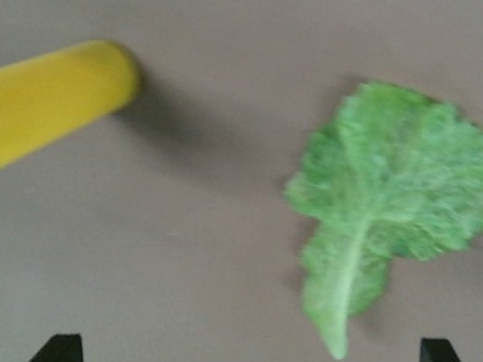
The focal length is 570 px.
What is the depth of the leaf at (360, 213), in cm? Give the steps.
Physical size ≈ 13.3 cm
Endpoints: (302, 264), (466, 121)
Size in pixels = √((466 − 302)² + (264 − 121)²) = 218 px
Distance from the camera = focal length × physical size ÷ size in pixels = 570 × 13.3 ÷ 218 = 34.8 cm
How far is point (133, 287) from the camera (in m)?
0.440
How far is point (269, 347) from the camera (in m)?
0.420
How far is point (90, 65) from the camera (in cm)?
33.8
